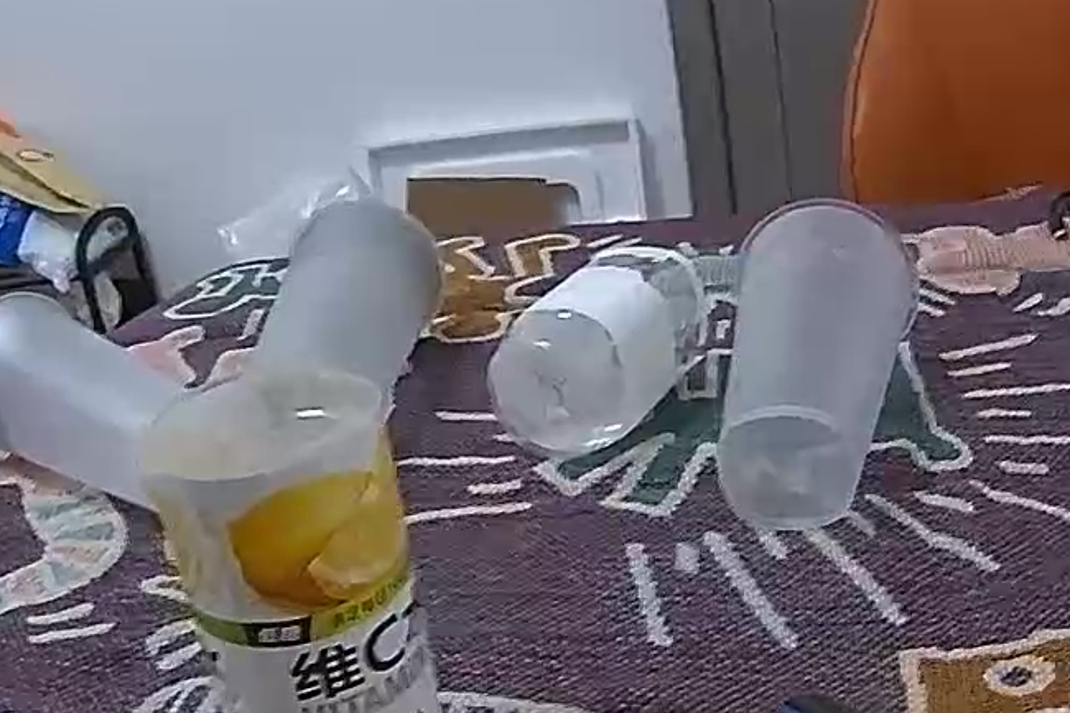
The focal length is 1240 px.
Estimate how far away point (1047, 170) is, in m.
0.891
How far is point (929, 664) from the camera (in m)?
0.353
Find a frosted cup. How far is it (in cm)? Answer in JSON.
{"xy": [828, 288], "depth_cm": 47.6}
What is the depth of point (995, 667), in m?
0.340
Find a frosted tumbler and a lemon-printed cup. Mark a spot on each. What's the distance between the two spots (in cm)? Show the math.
Frosted tumbler: at (362, 274), depth ≈ 59.5 cm
Lemon-printed cup: at (270, 473), depth ≈ 28.6 cm
Gap in the image plane ≈ 8.3 cm
Depth gap = 59.5 - 28.6 = 30.9 cm
Distance = sqrt(gap in the image plane^2 + depth gap^2) = sqrt(8.3^2 + 30.9^2) = 32.0 cm
